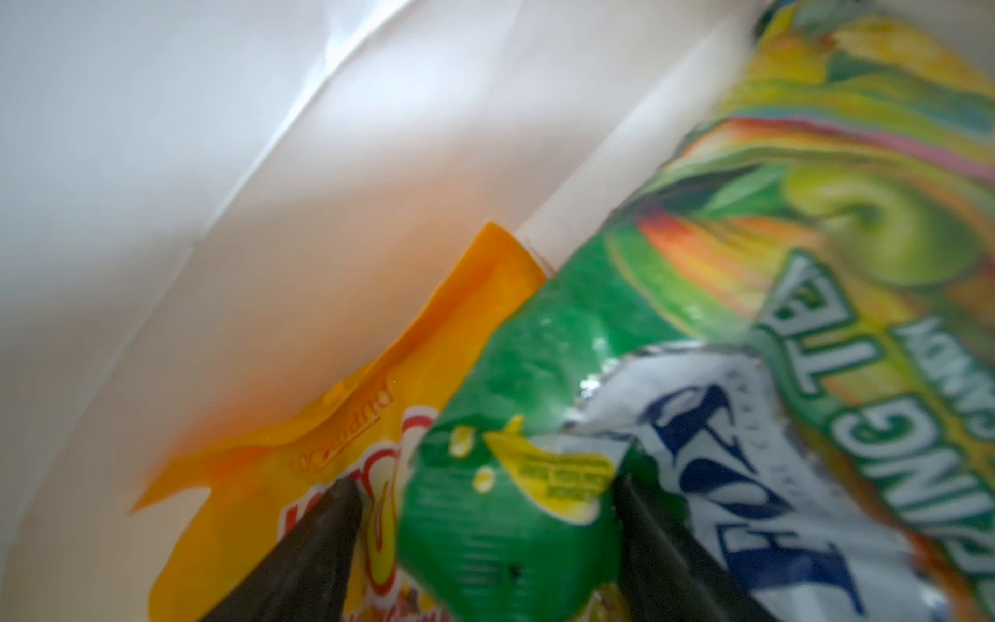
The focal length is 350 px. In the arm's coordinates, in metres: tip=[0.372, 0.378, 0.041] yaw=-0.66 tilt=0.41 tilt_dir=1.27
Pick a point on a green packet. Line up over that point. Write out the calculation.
Green packet: at (827, 180)
Spot straight below the gripper: (487, 497)
Offset right in the image ≈ 0.066 m
Offset up in the image ≈ 0.073 m
Image right, in the arm's axes = (cos(yaw), sin(yaw)) = (cos(-0.66), sin(-0.66)) = (0.790, -0.613)
Image up, in the arm's axes = (-sin(yaw), cos(yaw)) = (0.613, 0.790)
Move = offset right · image right + offset up · image up = 0.066 · (0.790, -0.613) + 0.073 · (0.613, 0.790) = (0.097, 0.017) m
New position = tip + move = (0.372, 0.378) + (0.097, 0.017) = (0.469, 0.395) m
Length of the move = √(0.097² + 0.017²) = 0.098 m
Lined up before moving (within 0.02 m)? 0.098 ≥ 0.02, so no
